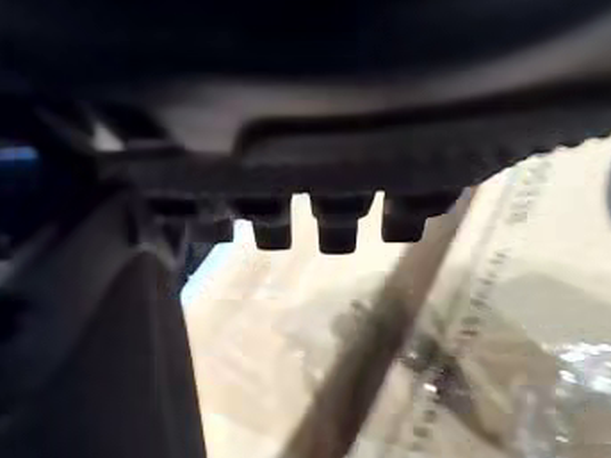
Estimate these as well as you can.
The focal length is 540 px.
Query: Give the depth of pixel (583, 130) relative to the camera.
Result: Roughly 6.5 centimetres from the viewpoint.
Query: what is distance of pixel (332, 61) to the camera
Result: Close to 5.5 centimetres.
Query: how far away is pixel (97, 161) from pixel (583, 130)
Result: Straight line: 5.4 centimetres.
